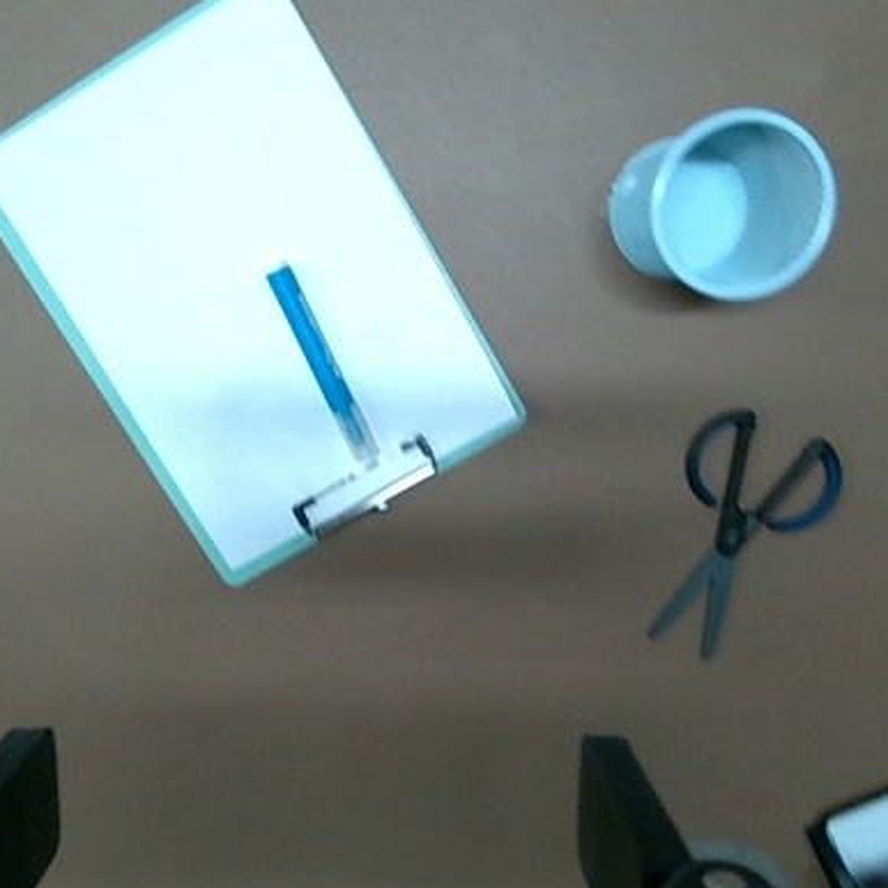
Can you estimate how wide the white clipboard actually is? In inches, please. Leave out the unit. 8.7
